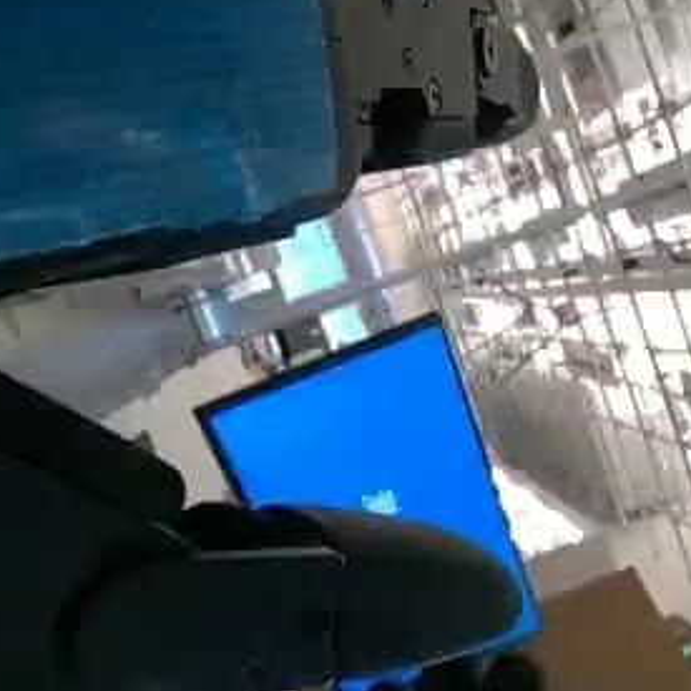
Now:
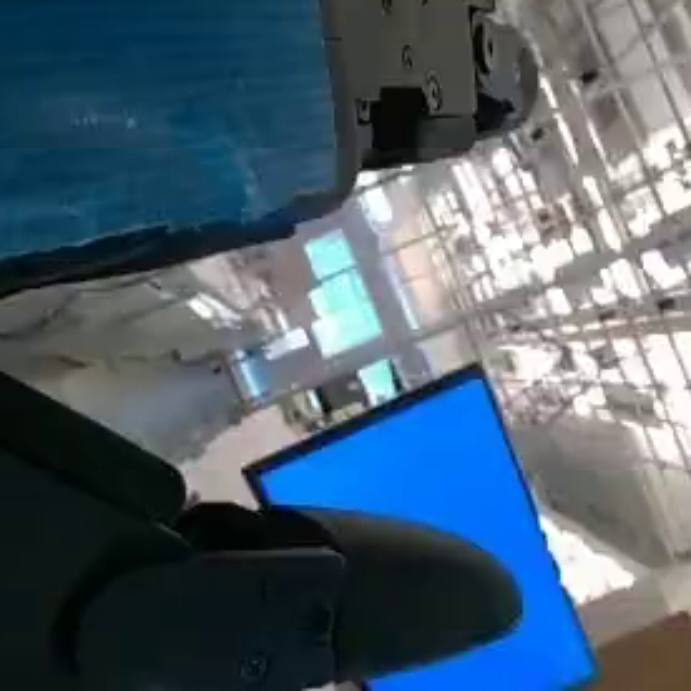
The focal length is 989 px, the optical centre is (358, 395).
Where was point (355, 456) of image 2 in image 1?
[312, 402]
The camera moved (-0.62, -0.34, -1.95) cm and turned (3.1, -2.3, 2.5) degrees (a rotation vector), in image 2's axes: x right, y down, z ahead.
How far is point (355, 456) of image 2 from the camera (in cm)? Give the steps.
In image 1: (312, 402)
Lens distortion: small
Corrected for the turn = (312, 402) rotated by (-3.1, 2.3, -2.5) degrees = (353, 457)
Parallax in x = 353 − 355 = -2 px, too small to triangulate
Depth by eye ≈ 136.6 cm
